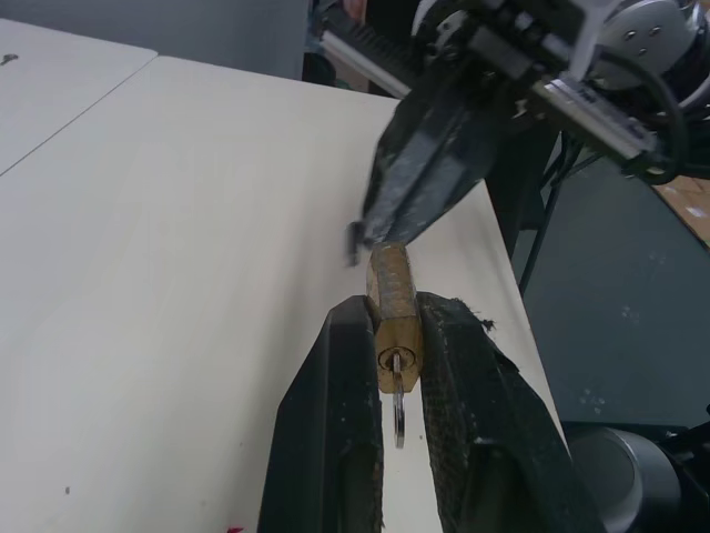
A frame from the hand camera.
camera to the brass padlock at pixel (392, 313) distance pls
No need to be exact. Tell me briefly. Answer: From the viewpoint of this photo, the brass padlock at pixel (392, 313) is 9 cm away.
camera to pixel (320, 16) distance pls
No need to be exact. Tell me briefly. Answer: From the viewpoint of this photo, pixel (320, 16) is 14 cm away.
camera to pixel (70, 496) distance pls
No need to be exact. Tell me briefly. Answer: From the viewpoint of this photo, pixel (70, 496) is 17 cm away.
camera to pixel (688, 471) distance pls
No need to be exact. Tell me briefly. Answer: From the viewpoint of this photo, pixel (688, 471) is 34 cm away.
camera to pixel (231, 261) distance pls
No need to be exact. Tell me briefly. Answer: From the viewpoint of this photo, pixel (231, 261) is 28 cm away.
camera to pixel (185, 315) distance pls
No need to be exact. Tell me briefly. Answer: From the viewpoint of this photo, pixel (185, 315) is 24 cm away.
